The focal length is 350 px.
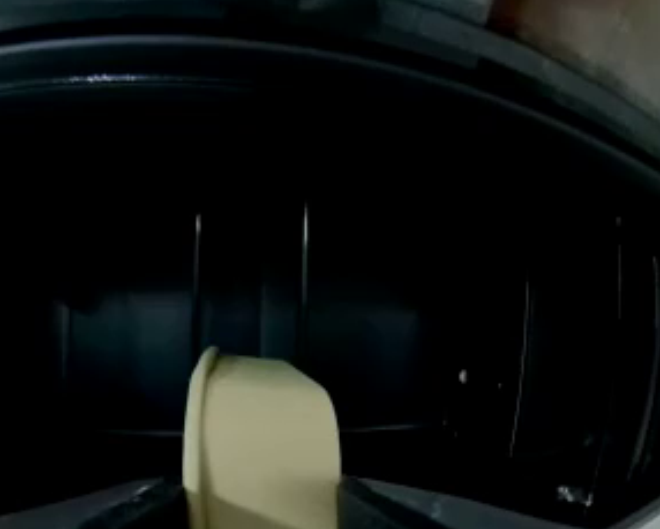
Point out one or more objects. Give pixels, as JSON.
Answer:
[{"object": "container", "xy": [271, 400]}]

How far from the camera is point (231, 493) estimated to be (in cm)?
8.3

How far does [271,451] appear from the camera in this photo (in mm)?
90

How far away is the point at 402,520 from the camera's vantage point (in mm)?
67

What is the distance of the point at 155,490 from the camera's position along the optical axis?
0.235ft

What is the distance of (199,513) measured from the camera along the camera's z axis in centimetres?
7.8

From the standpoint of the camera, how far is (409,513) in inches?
2.64
